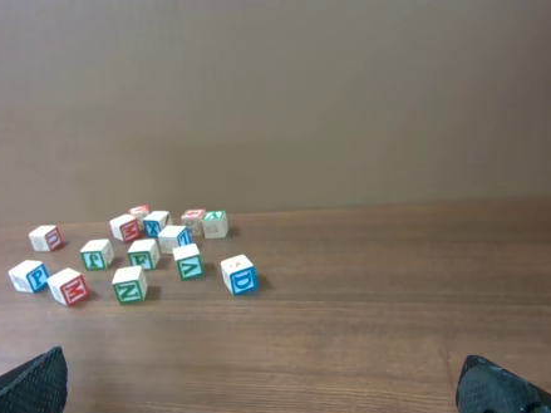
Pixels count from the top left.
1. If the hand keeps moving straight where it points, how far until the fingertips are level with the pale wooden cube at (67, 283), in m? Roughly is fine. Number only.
0.33
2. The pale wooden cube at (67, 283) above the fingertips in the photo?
yes
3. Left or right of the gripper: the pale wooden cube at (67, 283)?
left
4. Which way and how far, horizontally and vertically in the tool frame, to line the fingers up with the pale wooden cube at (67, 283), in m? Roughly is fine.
left 0.23; down 0.19
